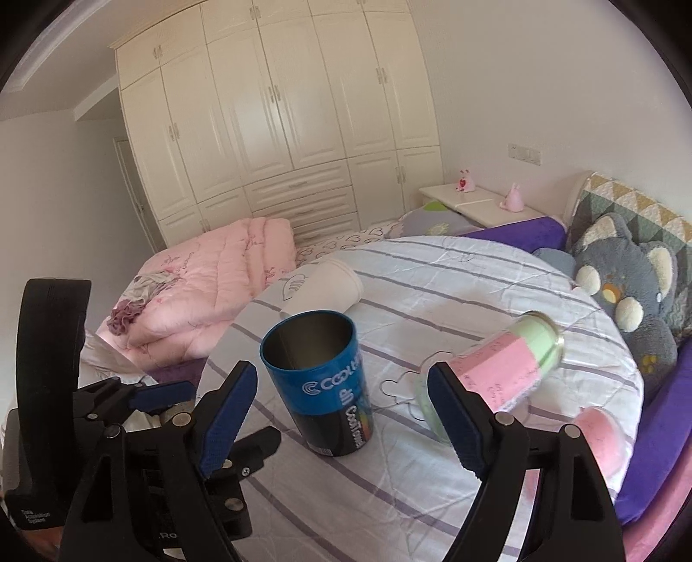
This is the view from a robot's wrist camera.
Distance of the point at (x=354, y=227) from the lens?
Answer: 213cm.
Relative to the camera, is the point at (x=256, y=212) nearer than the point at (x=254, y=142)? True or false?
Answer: false
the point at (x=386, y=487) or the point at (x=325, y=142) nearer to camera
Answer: The point at (x=386, y=487), I think.
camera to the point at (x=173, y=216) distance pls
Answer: It's roughly 176cm from the lens.
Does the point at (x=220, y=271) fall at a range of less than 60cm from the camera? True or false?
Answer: false
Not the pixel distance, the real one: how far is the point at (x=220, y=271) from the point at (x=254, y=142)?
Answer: About 119cm.
